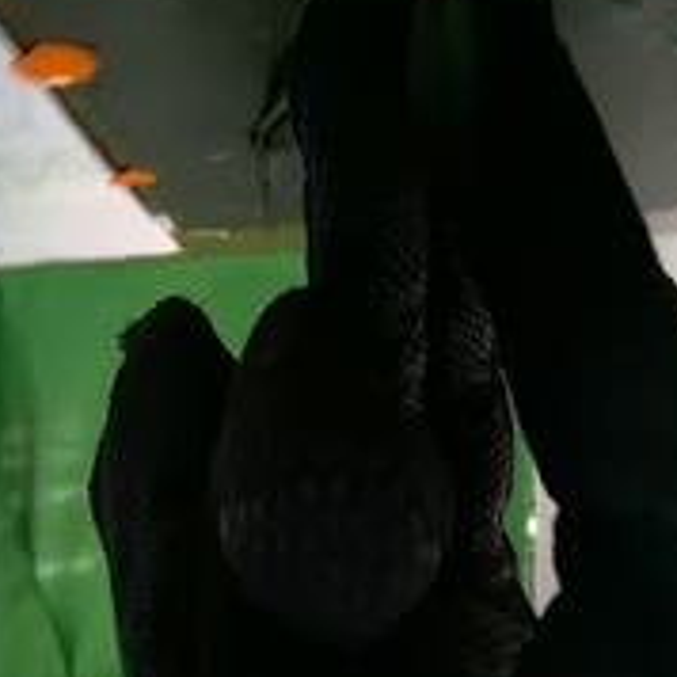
measured depth of the surface at <55, 439> (feet):
4.2
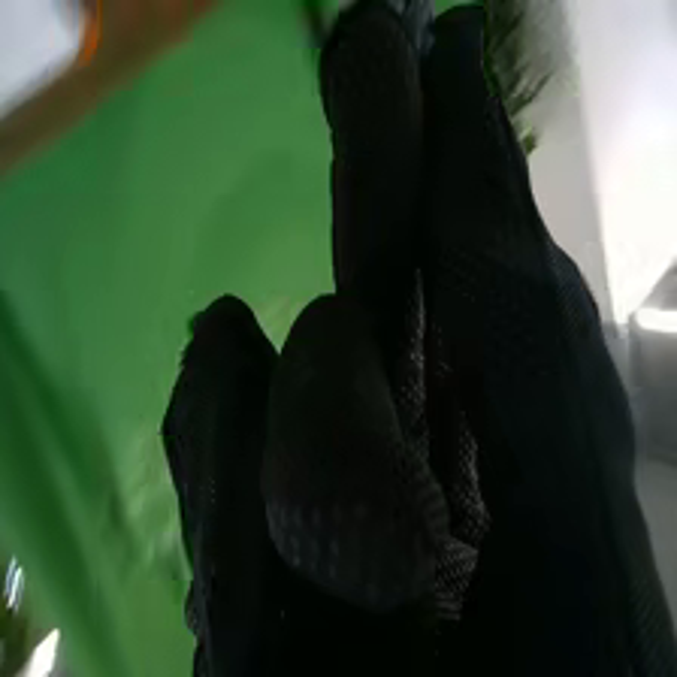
measured depth of the surface at <113, 216> (feet):
3.5
